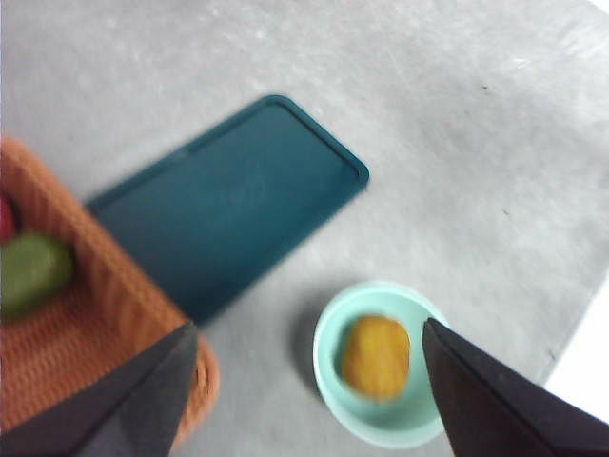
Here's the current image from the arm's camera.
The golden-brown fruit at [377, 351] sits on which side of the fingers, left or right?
right
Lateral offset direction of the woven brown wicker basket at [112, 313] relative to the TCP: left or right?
left
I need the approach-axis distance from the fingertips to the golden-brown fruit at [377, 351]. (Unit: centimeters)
18.5
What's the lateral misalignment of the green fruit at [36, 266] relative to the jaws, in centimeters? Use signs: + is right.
-19.8
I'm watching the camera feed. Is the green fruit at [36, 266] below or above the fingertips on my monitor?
Above
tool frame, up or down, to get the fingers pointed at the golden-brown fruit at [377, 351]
down
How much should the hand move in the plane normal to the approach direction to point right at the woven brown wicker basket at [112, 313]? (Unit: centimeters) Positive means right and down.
[-15.9, 11.2]
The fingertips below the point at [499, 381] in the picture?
No
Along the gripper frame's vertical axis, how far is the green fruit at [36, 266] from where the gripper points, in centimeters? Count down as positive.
6.3
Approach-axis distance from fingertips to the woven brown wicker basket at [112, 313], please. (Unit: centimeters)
19.4
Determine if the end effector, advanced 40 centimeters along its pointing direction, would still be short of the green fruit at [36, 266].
No
